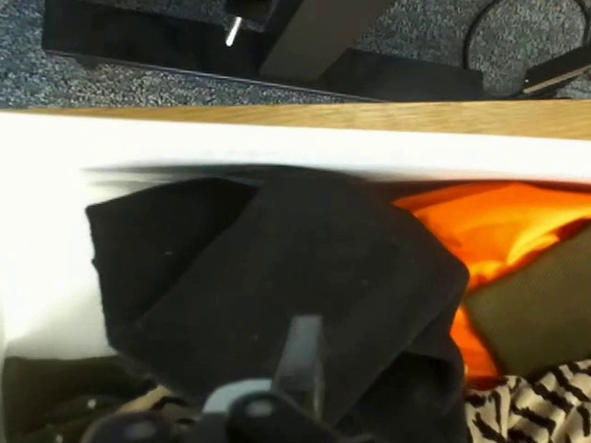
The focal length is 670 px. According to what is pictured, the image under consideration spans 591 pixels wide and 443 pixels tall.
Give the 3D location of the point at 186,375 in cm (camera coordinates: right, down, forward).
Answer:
(-3.2, 4.7, 20.6)

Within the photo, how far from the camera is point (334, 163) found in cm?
20.2

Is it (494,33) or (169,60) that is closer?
(169,60)

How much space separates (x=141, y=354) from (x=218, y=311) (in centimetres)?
2.6

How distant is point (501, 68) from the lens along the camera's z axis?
1.143m

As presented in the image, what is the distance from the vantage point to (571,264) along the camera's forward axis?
29.7 cm

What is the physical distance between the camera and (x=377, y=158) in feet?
0.626

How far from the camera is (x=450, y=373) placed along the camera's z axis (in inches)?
10.00

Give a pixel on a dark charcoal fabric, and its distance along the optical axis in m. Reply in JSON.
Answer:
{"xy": [300, 268], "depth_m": 0.225}

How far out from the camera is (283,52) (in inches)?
31.47

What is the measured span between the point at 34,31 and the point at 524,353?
0.895 meters

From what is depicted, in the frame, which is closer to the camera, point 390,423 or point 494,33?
point 390,423

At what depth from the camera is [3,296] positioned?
293 mm

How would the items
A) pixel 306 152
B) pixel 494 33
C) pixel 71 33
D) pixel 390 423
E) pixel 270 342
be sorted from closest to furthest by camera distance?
pixel 306 152 → pixel 270 342 → pixel 390 423 → pixel 71 33 → pixel 494 33

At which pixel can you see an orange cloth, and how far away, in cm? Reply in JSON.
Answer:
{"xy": [512, 218], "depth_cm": 27.3}

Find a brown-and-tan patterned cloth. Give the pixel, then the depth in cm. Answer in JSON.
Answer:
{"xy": [575, 426], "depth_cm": 27.4}

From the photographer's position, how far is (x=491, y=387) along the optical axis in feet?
0.945

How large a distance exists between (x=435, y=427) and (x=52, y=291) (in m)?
0.170

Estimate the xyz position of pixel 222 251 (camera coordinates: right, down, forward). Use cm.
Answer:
(-2.2, 1.0, 21.5)
